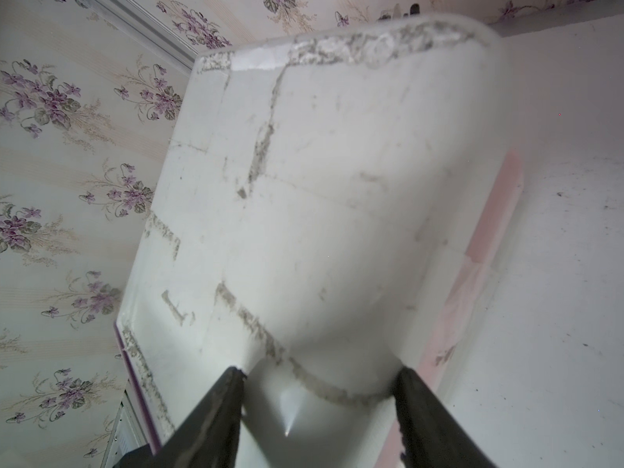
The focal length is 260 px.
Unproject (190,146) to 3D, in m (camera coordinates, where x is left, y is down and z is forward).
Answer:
(0.078, -0.053, 0.169)

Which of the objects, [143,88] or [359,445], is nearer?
[359,445]

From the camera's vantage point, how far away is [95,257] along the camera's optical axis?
576 mm

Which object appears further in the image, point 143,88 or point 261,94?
point 143,88

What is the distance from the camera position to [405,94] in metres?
0.076

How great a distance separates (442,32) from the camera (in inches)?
2.83

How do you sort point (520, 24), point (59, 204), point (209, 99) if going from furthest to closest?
point (59, 204)
point (520, 24)
point (209, 99)

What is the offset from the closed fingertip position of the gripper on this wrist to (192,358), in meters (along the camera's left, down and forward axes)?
(0.057, 0.003, 0.026)

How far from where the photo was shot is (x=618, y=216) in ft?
0.655

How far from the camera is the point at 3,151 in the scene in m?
0.453

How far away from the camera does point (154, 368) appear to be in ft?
0.474

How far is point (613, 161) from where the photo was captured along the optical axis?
20.7cm

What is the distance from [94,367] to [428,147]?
0.828 meters

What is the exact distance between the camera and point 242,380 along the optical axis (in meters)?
0.097

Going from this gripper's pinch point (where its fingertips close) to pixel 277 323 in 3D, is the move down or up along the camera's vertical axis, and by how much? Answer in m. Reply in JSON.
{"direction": "up", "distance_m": 0.022}

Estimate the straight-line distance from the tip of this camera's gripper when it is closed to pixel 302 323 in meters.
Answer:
0.028

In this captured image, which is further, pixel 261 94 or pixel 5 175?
pixel 5 175

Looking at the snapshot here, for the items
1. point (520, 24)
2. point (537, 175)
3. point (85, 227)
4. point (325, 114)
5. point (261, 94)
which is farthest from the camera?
point (85, 227)

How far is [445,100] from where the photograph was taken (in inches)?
2.79

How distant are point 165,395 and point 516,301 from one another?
10.64 inches

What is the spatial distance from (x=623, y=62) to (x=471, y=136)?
283 millimetres

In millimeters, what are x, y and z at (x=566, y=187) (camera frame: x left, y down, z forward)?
(-218, -37, 221)

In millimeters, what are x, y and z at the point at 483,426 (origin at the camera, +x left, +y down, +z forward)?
(-148, 155, 225)

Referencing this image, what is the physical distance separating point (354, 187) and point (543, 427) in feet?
0.850

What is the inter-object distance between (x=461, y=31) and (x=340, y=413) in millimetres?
105

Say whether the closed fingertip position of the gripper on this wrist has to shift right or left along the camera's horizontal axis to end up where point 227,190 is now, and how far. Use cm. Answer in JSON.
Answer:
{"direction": "left", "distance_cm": 4.2}

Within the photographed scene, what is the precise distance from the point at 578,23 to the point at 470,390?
33.0 cm
